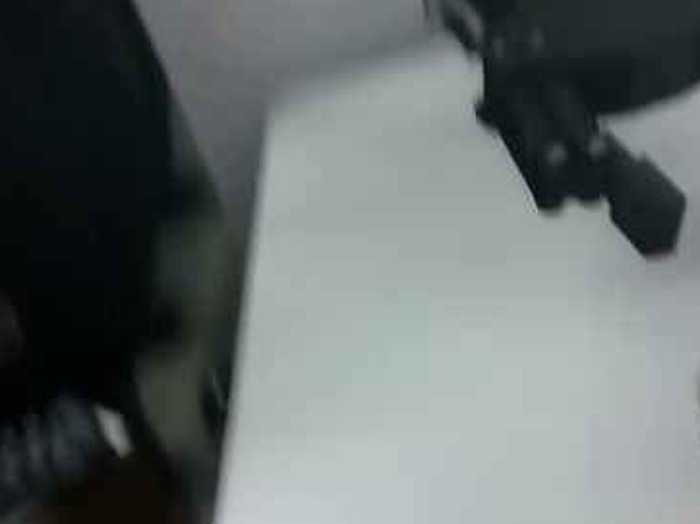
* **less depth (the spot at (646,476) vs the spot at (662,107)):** the spot at (646,476)
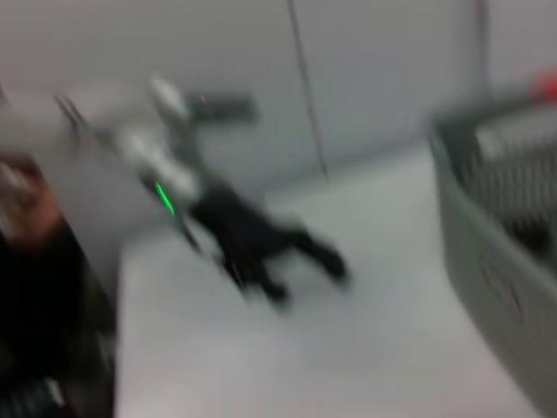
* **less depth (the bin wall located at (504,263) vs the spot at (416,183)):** the bin wall located at (504,263)
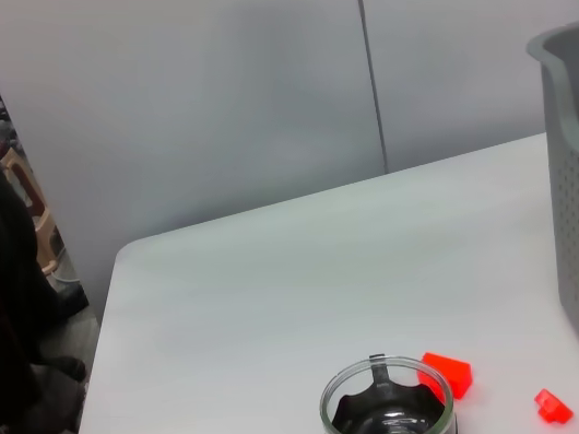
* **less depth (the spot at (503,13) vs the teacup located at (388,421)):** the teacup located at (388,421)
